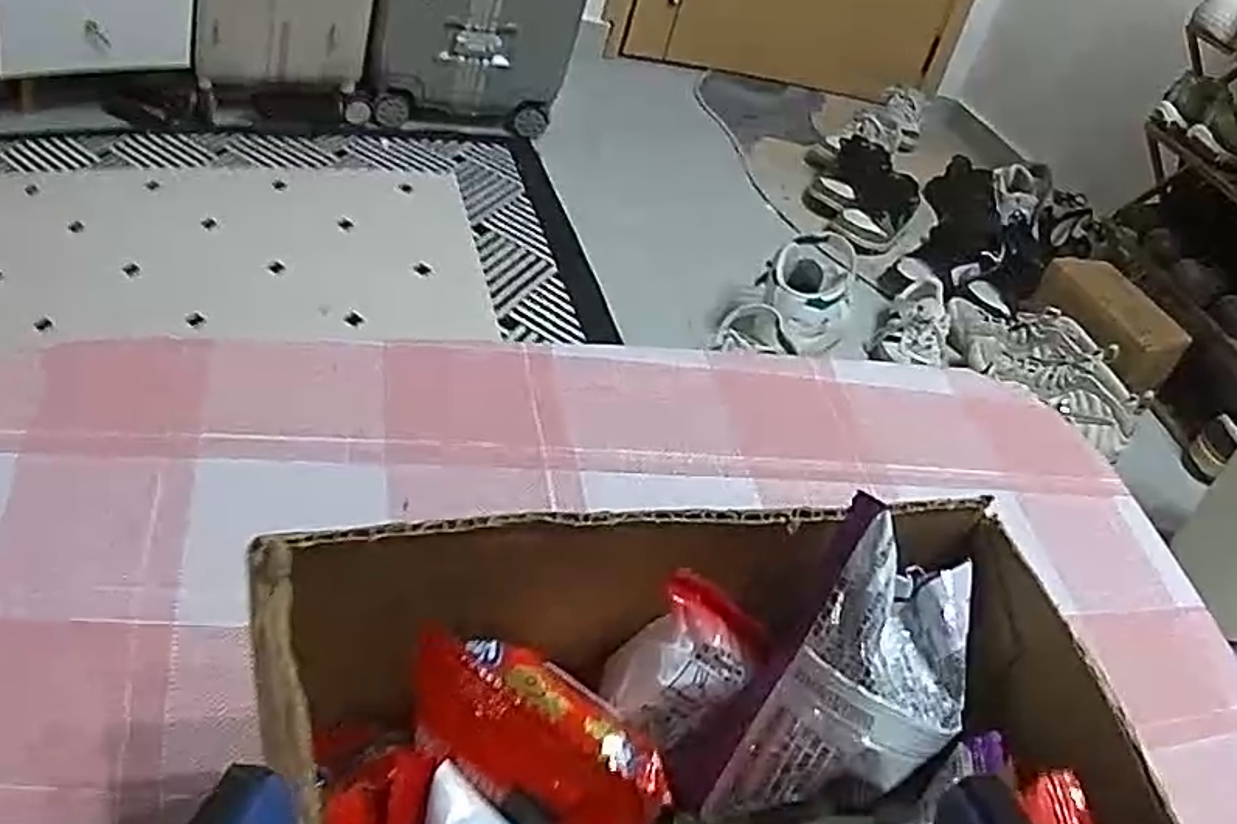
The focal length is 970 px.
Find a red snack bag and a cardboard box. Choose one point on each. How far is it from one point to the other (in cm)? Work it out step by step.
Red snack bag: at (498, 709), depth ≈ 21.0 cm
Cardboard box: at (343, 604), depth ≈ 21.3 cm
Gap in the image plane ≈ 4.3 cm
Depth gap = 21.3 − 21.0 = 0.3 cm
Straight-line distance = √(gap in the image plane² + depth gap²) = √(4.3² + 0.3²) = 4.3 cm
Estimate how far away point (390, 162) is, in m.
1.795
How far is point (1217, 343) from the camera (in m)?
1.851
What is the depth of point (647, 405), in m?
0.500
